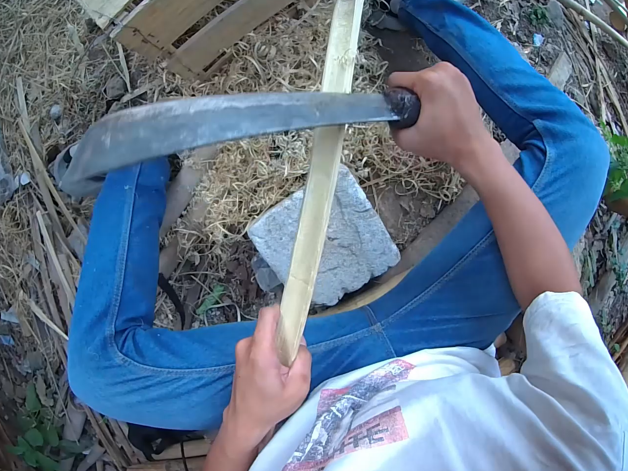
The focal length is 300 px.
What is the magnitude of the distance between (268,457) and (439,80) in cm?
40.1

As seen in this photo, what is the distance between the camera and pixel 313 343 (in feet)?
1.257

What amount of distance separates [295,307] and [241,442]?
0.526 feet

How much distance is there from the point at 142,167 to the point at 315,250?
345 mm

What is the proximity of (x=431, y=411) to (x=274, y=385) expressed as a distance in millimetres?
143

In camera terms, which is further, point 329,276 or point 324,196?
point 329,276

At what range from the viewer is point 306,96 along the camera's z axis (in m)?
0.215

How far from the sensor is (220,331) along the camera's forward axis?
0.377 metres

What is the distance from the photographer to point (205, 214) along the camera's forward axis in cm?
52.2

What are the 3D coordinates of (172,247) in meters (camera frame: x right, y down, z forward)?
(-0.273, 0.023, 0.542)

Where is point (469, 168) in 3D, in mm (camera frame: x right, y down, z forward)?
(150, -63, 258)

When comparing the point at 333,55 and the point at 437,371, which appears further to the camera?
the point at 437,371

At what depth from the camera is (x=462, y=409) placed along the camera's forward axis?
192mm

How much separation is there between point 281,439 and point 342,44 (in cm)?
39.9

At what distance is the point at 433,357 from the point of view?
1.091ft

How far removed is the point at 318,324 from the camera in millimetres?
420

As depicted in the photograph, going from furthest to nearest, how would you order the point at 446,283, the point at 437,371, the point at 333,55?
the point at 446,283 → the point at 437,371 → the point at 333,55

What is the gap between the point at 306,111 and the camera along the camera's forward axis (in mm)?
209

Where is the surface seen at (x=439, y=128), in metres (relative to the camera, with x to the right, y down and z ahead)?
(0.112, -0.093, 0.240)

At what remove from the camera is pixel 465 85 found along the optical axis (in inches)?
9.34

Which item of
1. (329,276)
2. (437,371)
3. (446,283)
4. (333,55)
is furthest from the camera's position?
(329,276)

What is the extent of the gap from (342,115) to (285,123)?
0.049 metres
